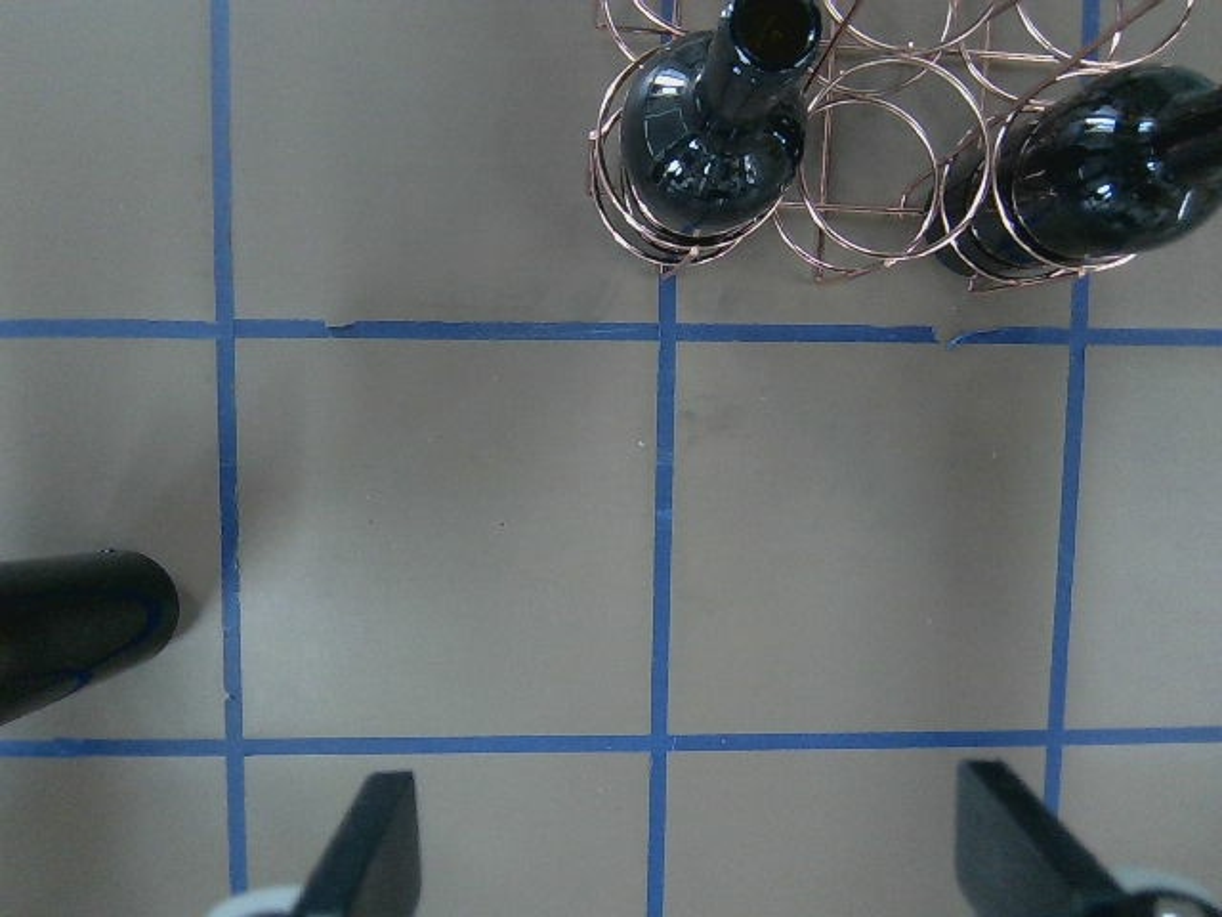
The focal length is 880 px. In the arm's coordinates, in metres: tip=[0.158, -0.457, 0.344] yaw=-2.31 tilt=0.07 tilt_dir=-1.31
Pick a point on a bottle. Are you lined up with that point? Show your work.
Bottle: pixel (715, 109)
Going straight down, the gripper lands at: (617, 538)
Error right in the picture ≈ 0.027 m
Error up in the picture ≈ 0.166 m
Picture right, in the arm's axes = (cos(yaw), sin(yaw)) = (cos(-2.31), sin(-2.31)) = (-0.674, -0.739)
Picture up, in the arm's axes = (-sin(yaw), cos(yaw)) = (0.739, -0.674)
Move = error right × picture right + error up × picture up = 0.027 × (-0.674, -0.739) + 0.166 × (0.739, -0.674) = (0.104, -0.132) m
Goal = tip + move = (0.158, -0.457) + (0.104, -0.132) = (0.262, -0.589) m
Length of the move = √(0.104² + (-0.132)²) = 0.168 m
Lined up (within 0.02 m)? 0.168 ≥ 0.02, so no
